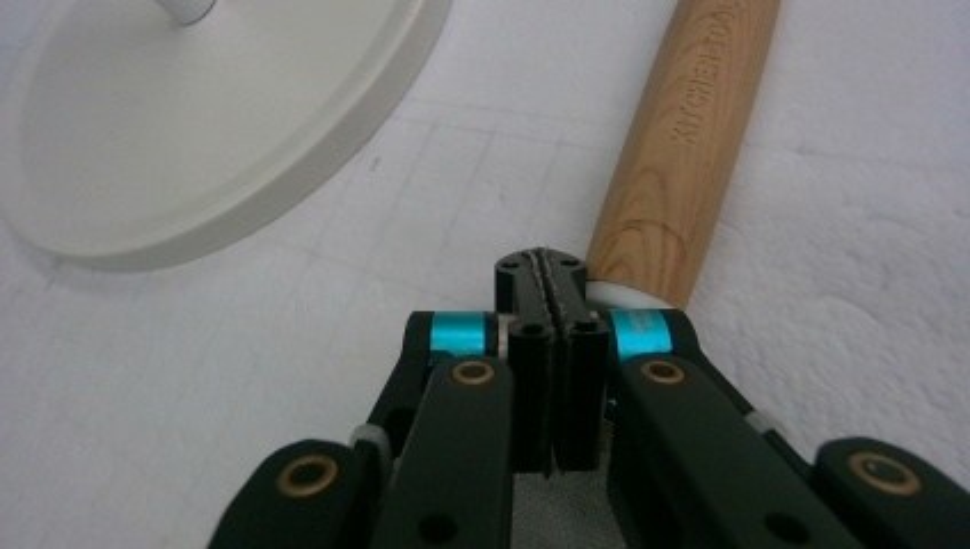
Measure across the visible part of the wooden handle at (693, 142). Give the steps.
True size ≈ 2.3 cm
Edges: (632, 122), (734, 156)
Apparent size = √((734 - 632)² + (156 - 122)²) = 108 px
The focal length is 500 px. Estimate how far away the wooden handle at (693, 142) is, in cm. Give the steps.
Depth = focal length × true size / apparent size = 500 × 2.3 / 108 = 10.6 cm
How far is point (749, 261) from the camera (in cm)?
10.3
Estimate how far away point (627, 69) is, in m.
0.13
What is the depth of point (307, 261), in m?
0.14
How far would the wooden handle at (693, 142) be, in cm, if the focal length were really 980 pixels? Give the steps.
Depth = focal length × true size / apparent size = 980 × 2.3 / 108 = 20.9 cm
